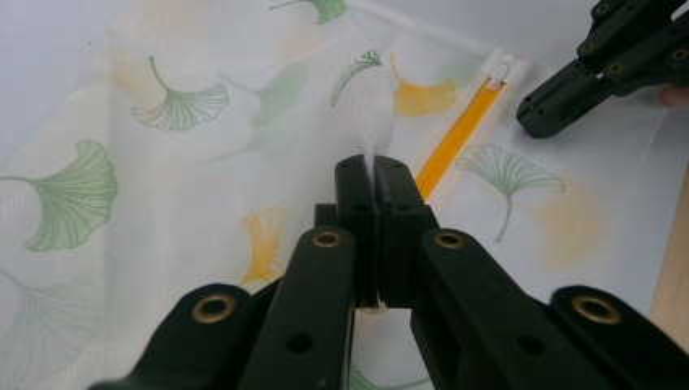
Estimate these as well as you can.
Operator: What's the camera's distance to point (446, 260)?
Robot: 7.1 cm
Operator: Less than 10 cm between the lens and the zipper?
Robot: no
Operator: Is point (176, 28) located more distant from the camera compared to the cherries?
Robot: no cherries in view
